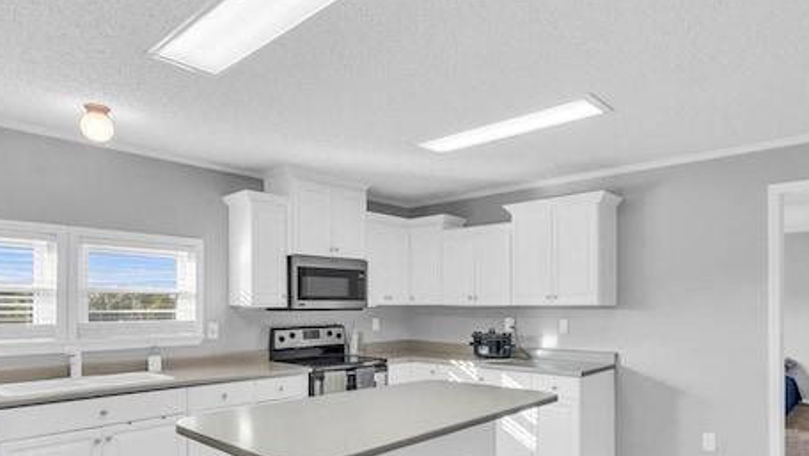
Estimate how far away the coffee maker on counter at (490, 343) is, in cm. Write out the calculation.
Edges: (469, 343), (515, 343)
True size ~ 39.0 cm
Size in the image = 515 - 469 = 46 px
Focal length ~ 550 px
Depth = focal length * true size / size in the image = 550 * 39.0 / 46 = 466.3 cm
